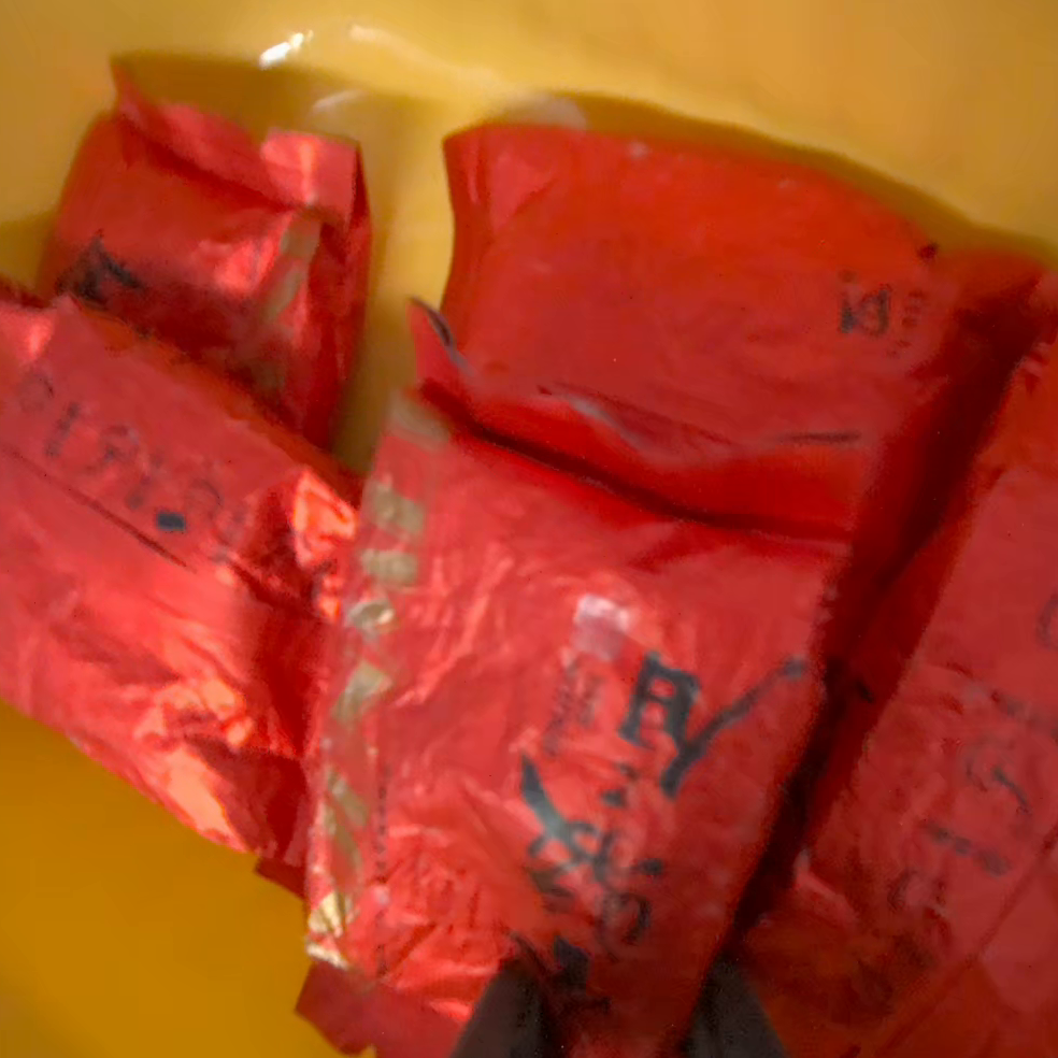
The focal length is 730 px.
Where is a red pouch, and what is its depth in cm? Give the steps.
Pixel: (208, 239)
Endpoints: (59, 206), (365, 304)
Size in pixels = sqrt((365 - 59)**2 + (304 - 206)**2) = 321 px
Actual size ~ 5.3 cm
Depth = focal length * actual size / size in pixels = 730 * 5.3 / 321 = 12.1 cm
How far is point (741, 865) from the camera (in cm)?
7.5
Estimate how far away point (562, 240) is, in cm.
10.3
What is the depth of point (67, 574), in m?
0.106
